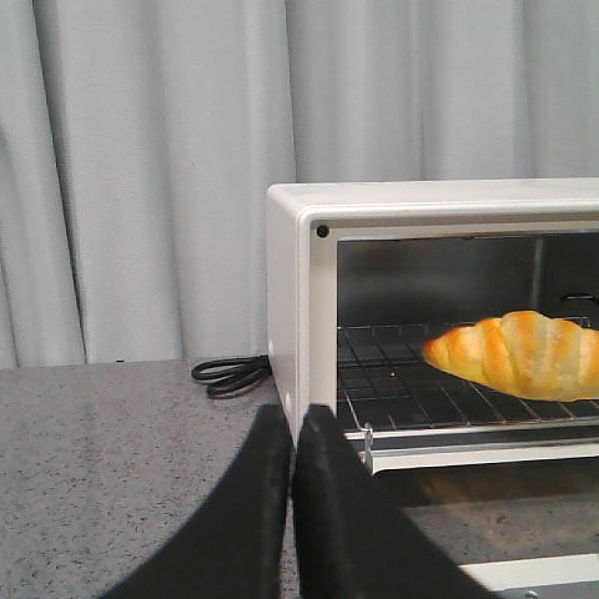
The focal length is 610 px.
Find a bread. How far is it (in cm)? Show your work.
Position in the image: (524, 355)
Edges: (534, 398), (555, 318)
Span in the image = √((555 − 534)² + (398 − 318)²) = 83 px
Physical span ≈ 5.7 cm
Depth = focal length × physical span / span in the image = 610 × 5.7 / 83 = 41.9 cm
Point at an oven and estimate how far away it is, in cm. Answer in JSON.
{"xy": [381, 267], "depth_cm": 64.5}
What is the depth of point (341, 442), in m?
0.10
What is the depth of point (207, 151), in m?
0.69
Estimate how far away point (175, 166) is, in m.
0.69
